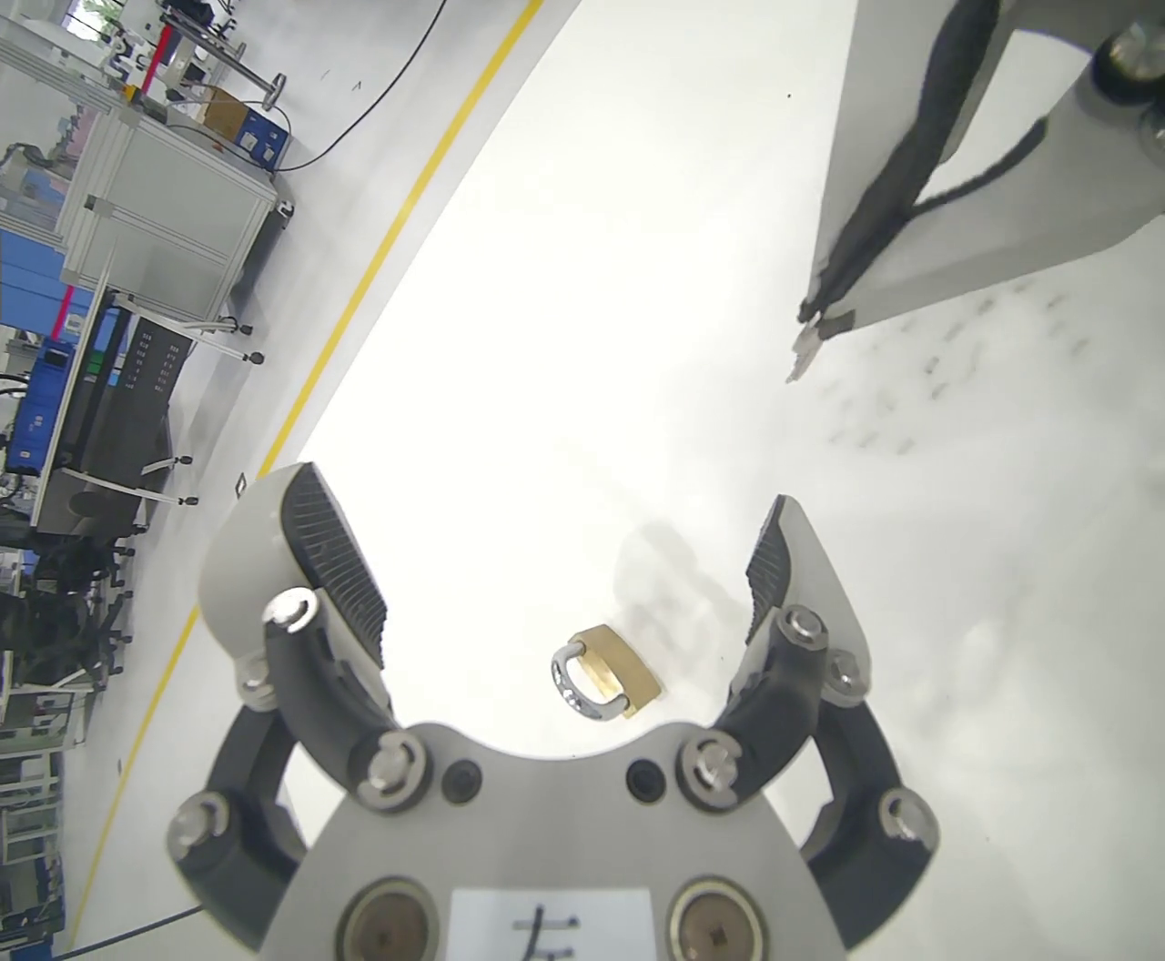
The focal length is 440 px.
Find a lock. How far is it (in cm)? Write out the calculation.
Pixel: (601, 652)
Opposite edges: (571, 639), (630, 715)
Span in the image = sqrt((630 - 571)^2 + (715 - 639)^2) = 96 px
Actual span: about 4.3 cm
Distance = focal length * actual span / span in the image = 440 * 4.3 / 96 = 19.7 cm
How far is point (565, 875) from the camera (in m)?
0.05
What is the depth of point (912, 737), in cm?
16.3
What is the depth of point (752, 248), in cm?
22.2
